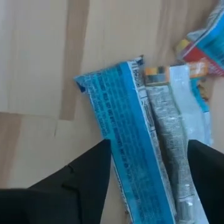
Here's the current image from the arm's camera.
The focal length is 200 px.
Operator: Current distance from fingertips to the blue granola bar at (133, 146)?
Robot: 0.9 cm.
